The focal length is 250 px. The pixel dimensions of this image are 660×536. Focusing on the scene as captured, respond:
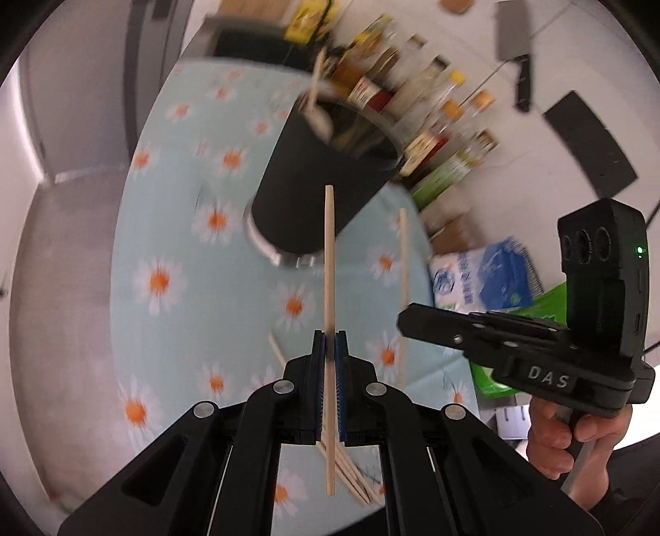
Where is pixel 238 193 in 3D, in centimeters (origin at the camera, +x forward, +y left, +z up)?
(29.9, 11.9, 10.6)

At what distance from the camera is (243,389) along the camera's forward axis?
0.22 meters

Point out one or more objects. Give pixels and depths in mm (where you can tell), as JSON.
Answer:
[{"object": "black utensil cup", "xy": [326, 182]}, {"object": "wooden chopstick", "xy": [329, 264], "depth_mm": 129}, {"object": "cleaver", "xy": [515, 45]}]

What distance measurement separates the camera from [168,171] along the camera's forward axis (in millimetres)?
261

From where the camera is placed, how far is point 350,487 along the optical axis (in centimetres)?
21.1

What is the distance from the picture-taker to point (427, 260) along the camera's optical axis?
16.10 inches

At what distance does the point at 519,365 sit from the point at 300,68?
0.88 metres

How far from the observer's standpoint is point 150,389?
0.569 ft

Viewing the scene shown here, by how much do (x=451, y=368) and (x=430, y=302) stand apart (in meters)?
0.11

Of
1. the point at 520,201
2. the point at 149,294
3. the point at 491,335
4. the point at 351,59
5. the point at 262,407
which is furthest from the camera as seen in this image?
the point at 351,59

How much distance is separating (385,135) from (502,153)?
28.1 centimetres

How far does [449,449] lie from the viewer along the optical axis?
0.05 metres

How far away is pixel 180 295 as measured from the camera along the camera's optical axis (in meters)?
0.22

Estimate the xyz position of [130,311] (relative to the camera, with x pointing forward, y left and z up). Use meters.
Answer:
(0.189, 0.197, -0.035)

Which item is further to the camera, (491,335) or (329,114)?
(329,114)

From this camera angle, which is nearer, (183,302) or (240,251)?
(183,302)

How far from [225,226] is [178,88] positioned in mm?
351

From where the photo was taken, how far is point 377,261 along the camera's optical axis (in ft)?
1.17
